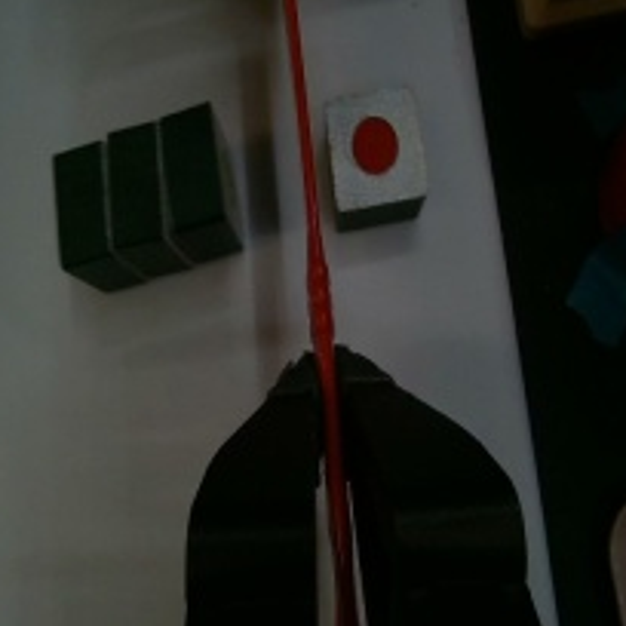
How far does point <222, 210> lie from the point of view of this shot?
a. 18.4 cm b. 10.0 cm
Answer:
a
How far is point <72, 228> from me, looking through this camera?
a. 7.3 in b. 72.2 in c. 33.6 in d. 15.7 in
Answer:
a
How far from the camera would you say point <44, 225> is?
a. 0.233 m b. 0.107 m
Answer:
a
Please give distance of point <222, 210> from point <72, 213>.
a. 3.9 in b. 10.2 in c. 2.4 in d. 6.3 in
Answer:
c
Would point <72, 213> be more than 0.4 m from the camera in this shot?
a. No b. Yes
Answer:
a
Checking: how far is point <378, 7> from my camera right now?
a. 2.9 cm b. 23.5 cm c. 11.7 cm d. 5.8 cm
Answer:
b
